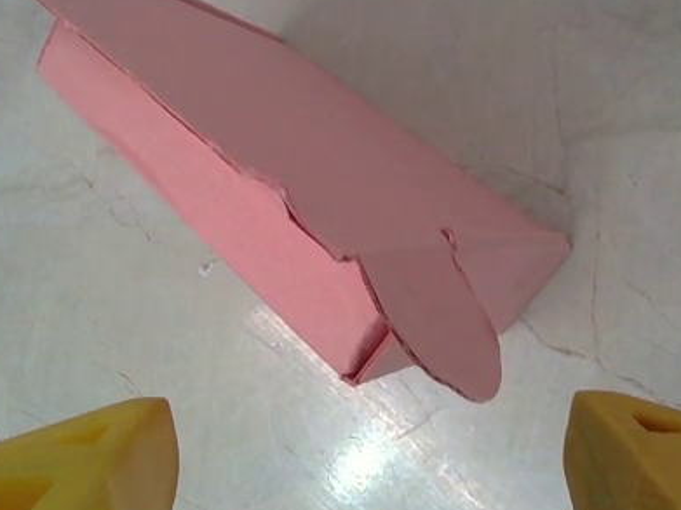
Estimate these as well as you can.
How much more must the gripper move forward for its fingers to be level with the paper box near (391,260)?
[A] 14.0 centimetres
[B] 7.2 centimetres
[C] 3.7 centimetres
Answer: [C]
